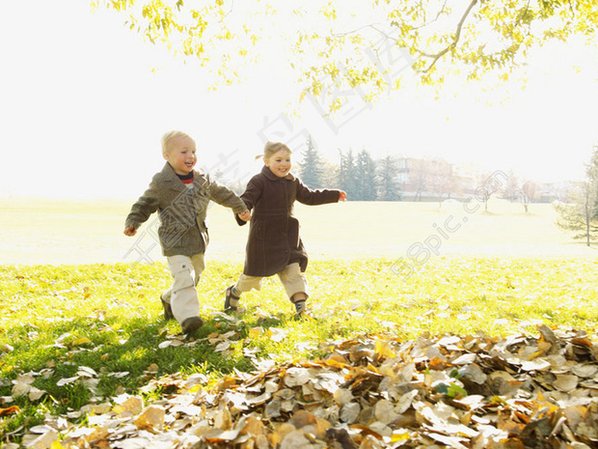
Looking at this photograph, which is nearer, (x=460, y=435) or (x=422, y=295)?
(x=460, y=435)

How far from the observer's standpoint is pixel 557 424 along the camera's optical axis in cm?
225

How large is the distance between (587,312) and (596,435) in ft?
16.6

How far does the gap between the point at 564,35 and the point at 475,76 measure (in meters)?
3.72

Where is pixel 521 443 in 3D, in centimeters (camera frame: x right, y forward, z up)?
(108, 219, -107)

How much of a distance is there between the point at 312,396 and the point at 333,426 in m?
0.36

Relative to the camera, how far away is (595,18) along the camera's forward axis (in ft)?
38.9

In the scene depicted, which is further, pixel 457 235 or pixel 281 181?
pixel 457 235

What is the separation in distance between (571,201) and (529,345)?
44.7 m

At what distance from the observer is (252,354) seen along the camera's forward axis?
160 inches

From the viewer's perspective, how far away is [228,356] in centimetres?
403

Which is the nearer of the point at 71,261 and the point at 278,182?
the point at 278,182

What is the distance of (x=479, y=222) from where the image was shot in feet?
150

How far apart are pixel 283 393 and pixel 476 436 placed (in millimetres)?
1133

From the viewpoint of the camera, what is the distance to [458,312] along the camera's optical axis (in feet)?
20.6

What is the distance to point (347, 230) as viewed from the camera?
33.1m

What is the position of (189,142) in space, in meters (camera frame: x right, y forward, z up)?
(-1.19, 4.94, 0.89)

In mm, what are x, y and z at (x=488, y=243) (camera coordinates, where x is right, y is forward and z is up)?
(12552, 29727, -1278)

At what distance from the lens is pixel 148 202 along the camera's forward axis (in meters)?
4.91

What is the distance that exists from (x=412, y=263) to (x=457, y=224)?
33.0 m

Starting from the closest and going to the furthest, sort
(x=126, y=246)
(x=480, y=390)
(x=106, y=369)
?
(x=480, y=390) < (x=106, y=369) < (x=126, y=246)

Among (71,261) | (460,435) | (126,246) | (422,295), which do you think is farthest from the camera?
(126,246)

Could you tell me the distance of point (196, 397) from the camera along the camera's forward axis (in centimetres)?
308
